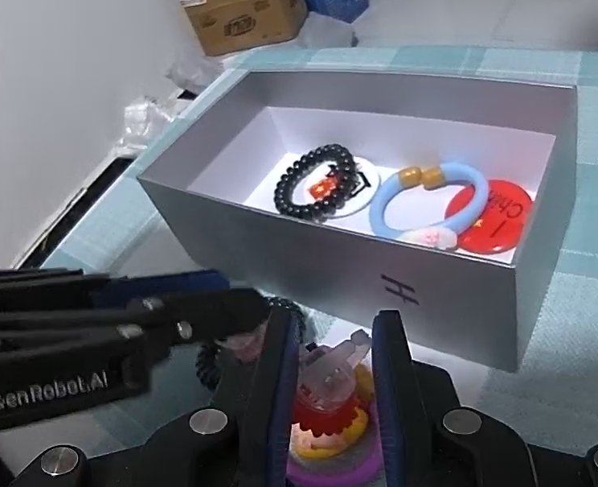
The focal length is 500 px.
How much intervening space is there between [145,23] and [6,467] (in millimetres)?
1155

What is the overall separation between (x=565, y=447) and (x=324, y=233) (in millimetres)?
111

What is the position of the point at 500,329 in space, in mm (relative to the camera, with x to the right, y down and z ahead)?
(64, 29, 150)

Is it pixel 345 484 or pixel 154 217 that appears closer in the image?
pixel 345 484

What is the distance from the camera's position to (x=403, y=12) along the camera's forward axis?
133.2cm

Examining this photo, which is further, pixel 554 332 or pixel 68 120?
pixel 68 120

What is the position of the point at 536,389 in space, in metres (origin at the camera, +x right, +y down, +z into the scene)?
(0.084, 0.054, 0.158)

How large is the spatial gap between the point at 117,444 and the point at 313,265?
12.4 cm

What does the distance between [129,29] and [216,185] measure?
103.0 centimetres

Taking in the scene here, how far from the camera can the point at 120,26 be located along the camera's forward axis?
1075 millimetres

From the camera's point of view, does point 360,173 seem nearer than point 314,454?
No

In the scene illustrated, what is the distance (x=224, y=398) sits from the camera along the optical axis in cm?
9.2

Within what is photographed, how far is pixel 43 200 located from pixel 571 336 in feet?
3.675

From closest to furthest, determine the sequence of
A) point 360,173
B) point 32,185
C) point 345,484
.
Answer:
point 345,484 < point 360,173 < point 32,185

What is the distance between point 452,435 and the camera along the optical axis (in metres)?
0.075

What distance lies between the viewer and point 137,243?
29.9 cm

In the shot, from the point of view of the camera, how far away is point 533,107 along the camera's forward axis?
7.25 inches

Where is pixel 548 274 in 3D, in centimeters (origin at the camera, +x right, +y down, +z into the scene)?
(9.7, 1.4, 17.6)

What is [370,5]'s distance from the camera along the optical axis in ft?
4.719

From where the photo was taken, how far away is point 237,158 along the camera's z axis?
0.915ft

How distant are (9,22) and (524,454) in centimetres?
113.9

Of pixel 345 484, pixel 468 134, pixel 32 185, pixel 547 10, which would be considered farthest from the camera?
pixel 547 10

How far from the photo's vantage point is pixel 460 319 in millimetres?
158
